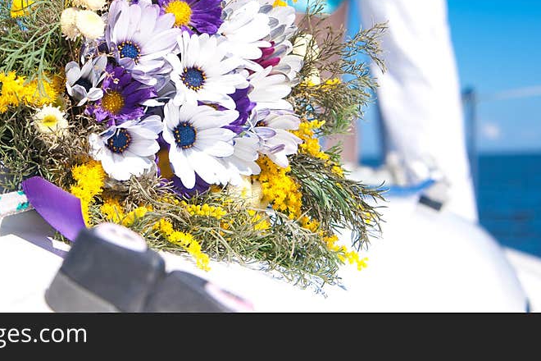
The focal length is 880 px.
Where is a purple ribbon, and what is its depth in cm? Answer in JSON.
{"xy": [55, 206], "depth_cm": 60.0}
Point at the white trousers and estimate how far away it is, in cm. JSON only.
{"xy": [414, 59], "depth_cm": 236.4}
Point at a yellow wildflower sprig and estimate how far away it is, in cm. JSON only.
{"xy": [6, 94], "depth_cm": 60.4}
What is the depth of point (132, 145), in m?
0.626
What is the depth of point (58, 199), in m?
0.596
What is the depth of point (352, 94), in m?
0.740
